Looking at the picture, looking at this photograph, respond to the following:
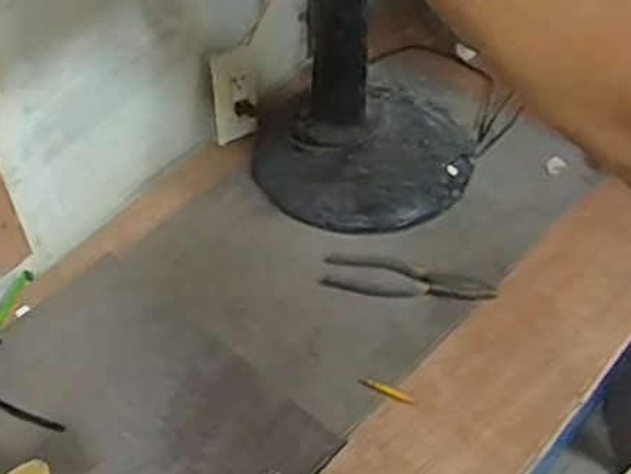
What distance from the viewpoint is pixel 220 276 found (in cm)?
102.0

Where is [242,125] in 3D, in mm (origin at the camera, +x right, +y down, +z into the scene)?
(-106, -156, 1180)

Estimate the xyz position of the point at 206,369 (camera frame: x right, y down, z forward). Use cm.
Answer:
(-12.4, 15.1, 92.1)

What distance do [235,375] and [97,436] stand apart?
16.9 cm

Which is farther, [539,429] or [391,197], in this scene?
[391,197]

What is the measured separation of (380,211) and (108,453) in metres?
0.46

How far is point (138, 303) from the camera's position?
0.98 m

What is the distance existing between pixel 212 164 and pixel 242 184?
0.07 meters

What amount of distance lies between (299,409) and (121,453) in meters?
0.20

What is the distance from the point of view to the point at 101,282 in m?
1.00

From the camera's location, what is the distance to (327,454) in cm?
86.2

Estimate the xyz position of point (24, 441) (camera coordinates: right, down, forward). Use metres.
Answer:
(-0.310, 0.218, 0.835)

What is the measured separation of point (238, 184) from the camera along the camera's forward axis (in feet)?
3.68

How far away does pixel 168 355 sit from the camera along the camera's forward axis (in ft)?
3.06

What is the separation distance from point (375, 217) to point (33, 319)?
0.45 meters

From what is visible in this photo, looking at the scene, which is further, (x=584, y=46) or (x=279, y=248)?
(x=279, y=248)

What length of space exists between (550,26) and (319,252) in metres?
0.71

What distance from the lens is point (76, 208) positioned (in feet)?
3.42

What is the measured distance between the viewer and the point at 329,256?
1.03 metres

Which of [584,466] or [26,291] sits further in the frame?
[584,466]

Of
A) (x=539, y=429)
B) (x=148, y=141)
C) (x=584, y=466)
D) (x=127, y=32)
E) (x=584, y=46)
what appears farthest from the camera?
(x=584, y=466)

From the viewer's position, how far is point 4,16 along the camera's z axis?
819mm

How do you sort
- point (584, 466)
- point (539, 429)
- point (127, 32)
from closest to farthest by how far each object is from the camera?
point (539, 429) < point (127, 32) < point (584, 466)
